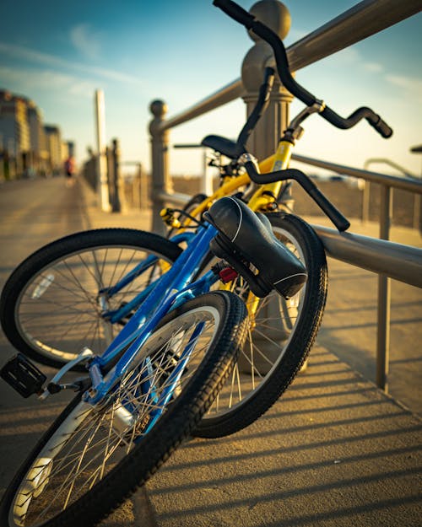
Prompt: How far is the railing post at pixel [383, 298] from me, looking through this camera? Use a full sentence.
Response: The depth at the railing post at pixel [383, 298] is 2.37 meters.

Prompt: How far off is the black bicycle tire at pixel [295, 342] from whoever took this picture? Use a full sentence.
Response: From the viewpoint of this photo, the black bicycle tire at pixel [295, 342] is 1.74 meters away.

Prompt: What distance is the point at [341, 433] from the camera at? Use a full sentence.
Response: The point at [341, 433] has a depth from the camera of 2.03 meters.

